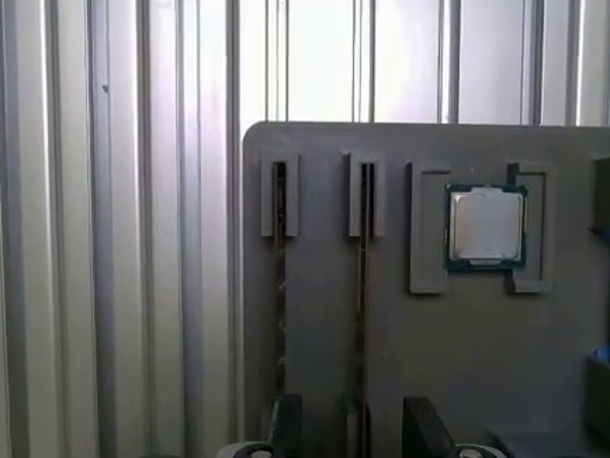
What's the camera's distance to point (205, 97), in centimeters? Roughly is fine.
Roughly 25 cm.
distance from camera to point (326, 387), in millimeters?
Roughly 250 mm from the viewpoint.
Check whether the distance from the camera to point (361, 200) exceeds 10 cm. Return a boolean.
True
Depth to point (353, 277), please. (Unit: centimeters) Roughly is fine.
That's 25 cm.
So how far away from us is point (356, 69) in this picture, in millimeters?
Close to 251 mm.
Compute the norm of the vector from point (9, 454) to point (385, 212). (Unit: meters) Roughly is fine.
Best guess: 0.20 m.
